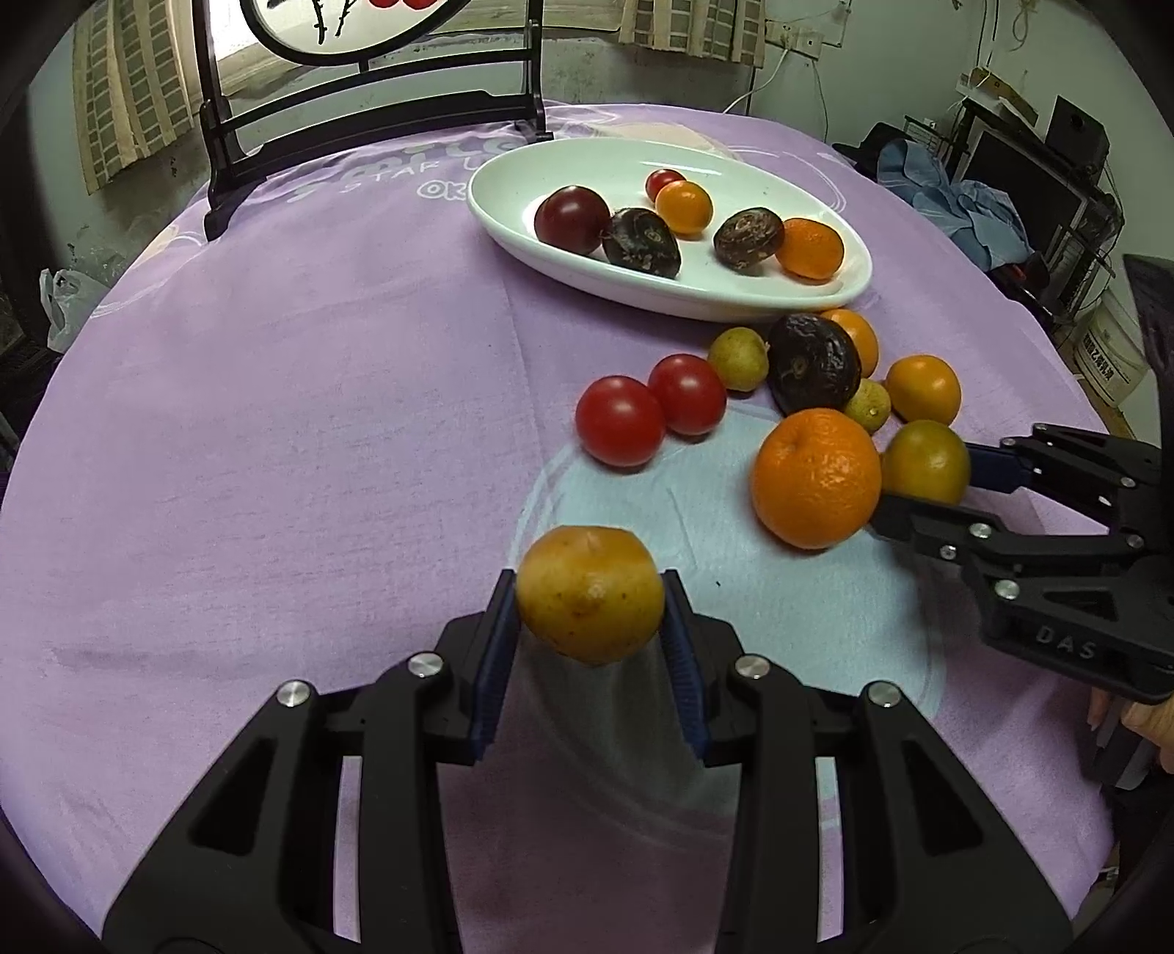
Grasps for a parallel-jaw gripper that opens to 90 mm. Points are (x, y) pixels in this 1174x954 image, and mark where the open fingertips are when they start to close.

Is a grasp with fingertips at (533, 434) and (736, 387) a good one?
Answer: No

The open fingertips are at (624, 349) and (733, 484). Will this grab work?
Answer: No

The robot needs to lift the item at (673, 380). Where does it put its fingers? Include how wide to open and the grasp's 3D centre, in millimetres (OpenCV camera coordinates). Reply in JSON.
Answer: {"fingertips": [[633, 503], [659, 357]], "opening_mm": 70, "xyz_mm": [22, -16, 160]}

